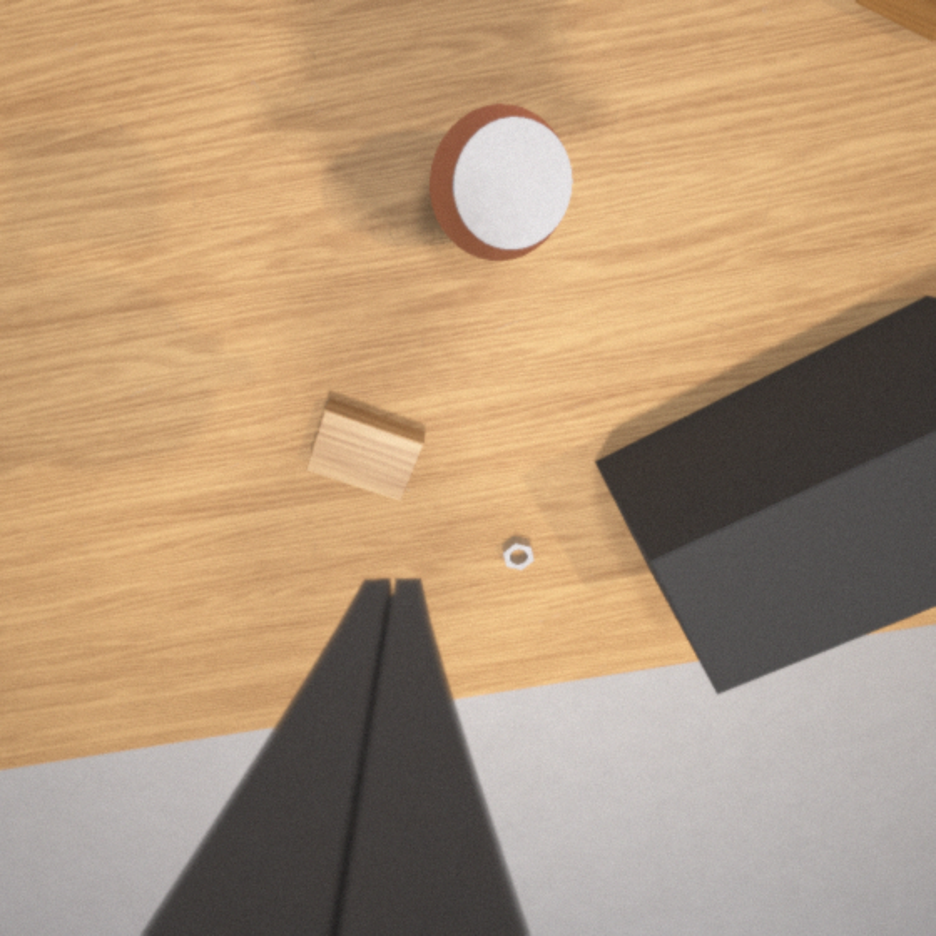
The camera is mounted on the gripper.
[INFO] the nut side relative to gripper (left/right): right
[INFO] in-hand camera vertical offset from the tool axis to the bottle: 57 mm up
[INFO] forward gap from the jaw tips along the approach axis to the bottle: 93 mm
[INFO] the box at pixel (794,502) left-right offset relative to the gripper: 138 mm to the right
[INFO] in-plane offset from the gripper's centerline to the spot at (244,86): 75 mm to the left, then 88 mm up
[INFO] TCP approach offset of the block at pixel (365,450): 188 mm
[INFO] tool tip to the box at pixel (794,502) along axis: 115 mm
